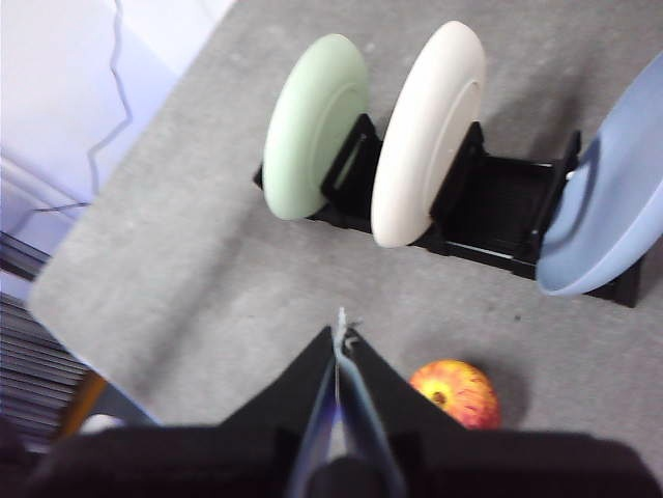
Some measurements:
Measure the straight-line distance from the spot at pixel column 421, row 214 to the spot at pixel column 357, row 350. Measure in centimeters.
~30.2 cm

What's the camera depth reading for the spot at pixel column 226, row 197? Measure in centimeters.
~69.2 cm

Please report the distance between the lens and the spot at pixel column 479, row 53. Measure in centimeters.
~38.8 cm

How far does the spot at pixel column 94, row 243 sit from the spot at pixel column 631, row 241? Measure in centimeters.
~78.7 cm

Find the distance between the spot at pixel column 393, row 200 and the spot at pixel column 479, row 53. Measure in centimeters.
~14.9 cm

